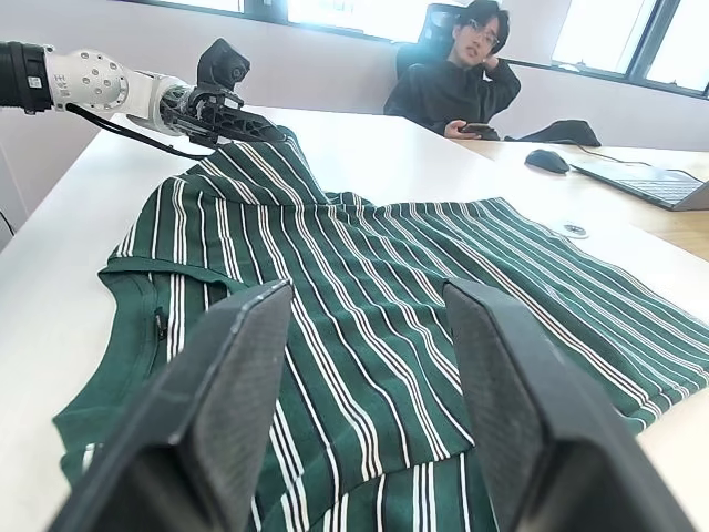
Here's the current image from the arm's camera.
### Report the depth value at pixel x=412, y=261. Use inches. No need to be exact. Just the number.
13

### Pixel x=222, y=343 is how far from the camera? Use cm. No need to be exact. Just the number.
7

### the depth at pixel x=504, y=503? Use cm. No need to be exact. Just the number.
6

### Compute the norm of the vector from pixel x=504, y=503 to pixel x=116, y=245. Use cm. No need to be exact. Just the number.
35

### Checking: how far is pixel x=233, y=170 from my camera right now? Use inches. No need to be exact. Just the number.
14

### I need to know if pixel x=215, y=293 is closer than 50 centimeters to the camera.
yes

